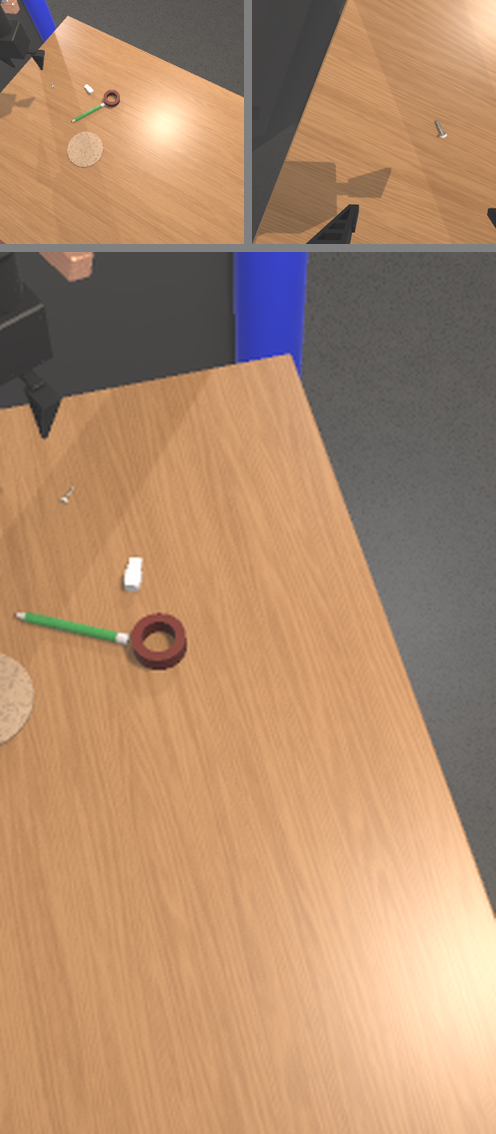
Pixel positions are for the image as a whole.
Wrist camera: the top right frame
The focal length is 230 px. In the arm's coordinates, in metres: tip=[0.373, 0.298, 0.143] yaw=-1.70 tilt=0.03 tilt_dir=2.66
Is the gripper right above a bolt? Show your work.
Bolt: pixel (442, 133)
Spot straight below the gripper: (408, 139)
Gap right in the picture ≈ 0.033 m
Gap up in the picture ≈ 0.008 m
Picture right, in the arm's axes = (cos(yaw), sin(yaw)) = (cos(-1.70), sin(-1.70)) = (-0.129, -0.992)
Picture up, in the arm's axes = (-sin(yaw), cos(yaw)) = (0.992, -0.129)
Move = gap right × picture right + gap up × picture up = 0.033 × (-0.129, -0.992) + 0.008 × (0.992, -0.129) = (0.004, -0.034) m
New position = tip + move = (0.373, 0.298) + (0.004, -0.034) = (0.377, 0.264) m
Distance to move = √(0.004² + (-0.034)²) = 0.034 m
Lined up (within 0.02 m)? 0.034 ≥ 0.02, so no
